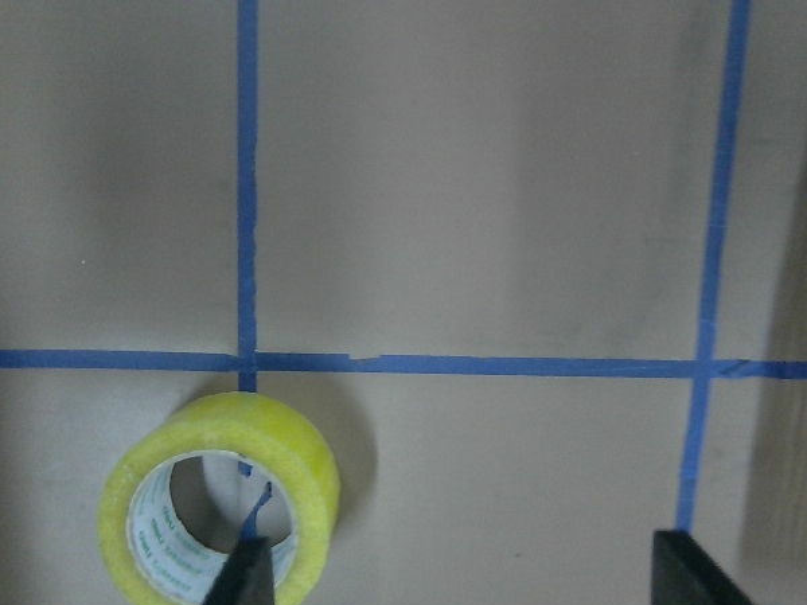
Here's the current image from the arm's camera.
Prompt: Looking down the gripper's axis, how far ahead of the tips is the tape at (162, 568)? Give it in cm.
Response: 14.4 cm.

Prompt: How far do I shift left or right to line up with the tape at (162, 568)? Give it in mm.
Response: Left by 139 mm.

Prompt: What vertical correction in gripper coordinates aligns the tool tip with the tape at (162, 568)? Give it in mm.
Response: Down by 80 mm.

